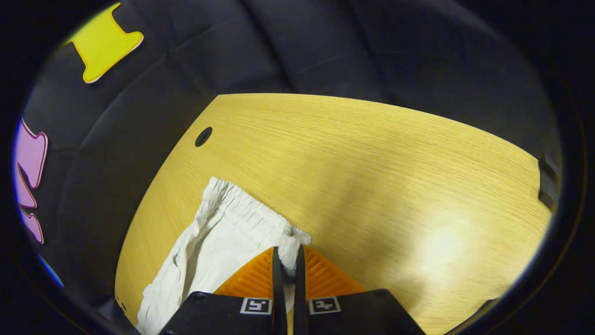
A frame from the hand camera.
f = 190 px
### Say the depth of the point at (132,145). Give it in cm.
28.0 cm

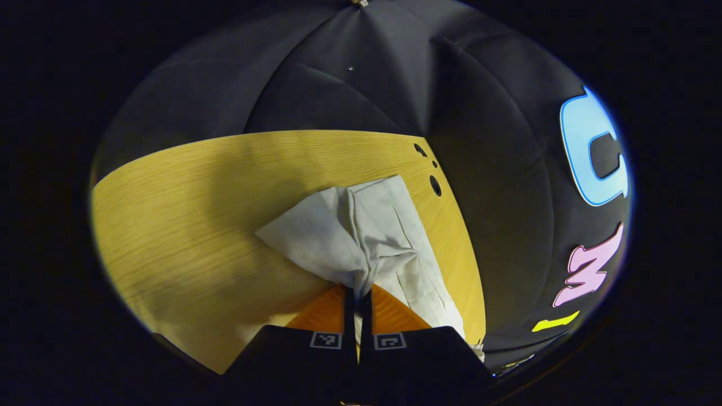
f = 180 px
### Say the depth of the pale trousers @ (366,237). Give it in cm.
14.8 cm

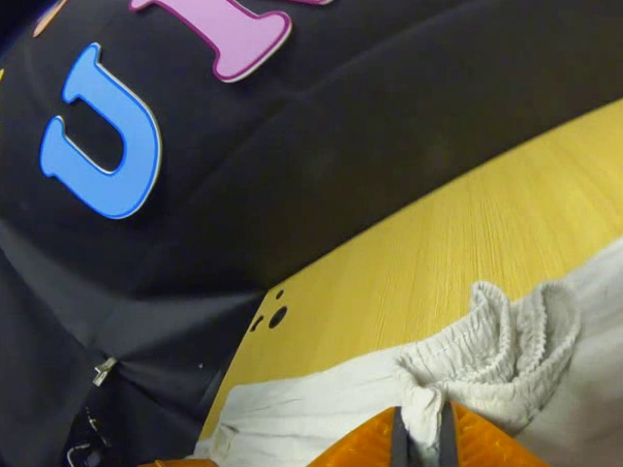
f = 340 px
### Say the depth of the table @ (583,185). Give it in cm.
22.5 cm

